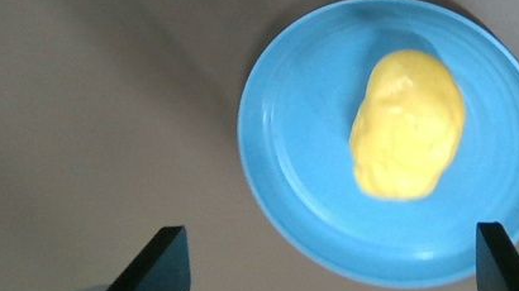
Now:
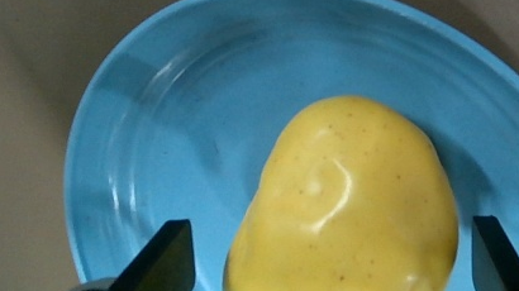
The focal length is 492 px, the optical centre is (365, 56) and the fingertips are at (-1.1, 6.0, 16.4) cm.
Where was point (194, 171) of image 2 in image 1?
[307, 111]
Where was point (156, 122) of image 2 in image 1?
[283, 86]
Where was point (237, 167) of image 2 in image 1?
[334, 103]
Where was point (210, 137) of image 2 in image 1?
[317, 90]
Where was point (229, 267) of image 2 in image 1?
[355, 139]
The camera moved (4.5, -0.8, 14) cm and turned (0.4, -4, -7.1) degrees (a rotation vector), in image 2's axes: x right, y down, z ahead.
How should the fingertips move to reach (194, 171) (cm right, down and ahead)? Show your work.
Same point in image 1: (307, 111)
Lens distortion: small
With the camera's turn undone = (307, 111) rotated by (-0.4, 4, 7.1) degrees = (335, 109)
Disparity in x = 335 - 194 = 141 px
Pixels from centre = 335 - 365 = -30 px
Depth = (focal length × move right - pixels from centre × move ahead) / disparity = (492 × 4.5 - (-30) × 14) / 141 = (2214 - (-420)) / 141 = 2634 / 141 = 18.7 cm
Right of the camera = (x - centre x) × depth / focal length = (194 - 365) × 18.7 / 492 = -6.5 cm
Down from the camera = (y - centre y) × depth / focal length = (171 - 56) × 18.7 / 492 = 4.4 cm
Offset = (right, down, depth) - fingertips = (-6.5, 4.4, 18.7) - (-1.1, 6.0, 16.4) = (-5.4, -1.6, 2.3) cm
Between the fingers? no
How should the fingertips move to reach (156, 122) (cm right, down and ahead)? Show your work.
Same point in image 1: (283, 86)
Lens distortion: small
With the camera's turn undone = (283, 86) rotated by (-0.4, 4, 7.1) degrees = (315, 81)
Disparity in x = 315 - 156 = 159 px
Pixels from centre = 315 - 365 = -50 px
Depth = (focal length × move right - pixels from centre × move ahead) / disparity = (492 × 4.5 - (-50) × 14) / 159 = (2214 - (-700)) / 159 = 2914 / 159 = 18.3 cm
Right of the camera = (x - centre x) × depth / focal length = (156 - 365) × 18.3 / 492 = -7.8 cm
Down from the camera = (y - centre y) × depth / focal length = (122 - 56) × 18.3 / 492 = 2.5 cm
Offset = (right, down, depth) - fingertips = (-7.8, 2.5, 18.3) - (-1.1, 6.0, 16.4) = (-6.7, -3.5, 1.9) cm
Between the fingers? no
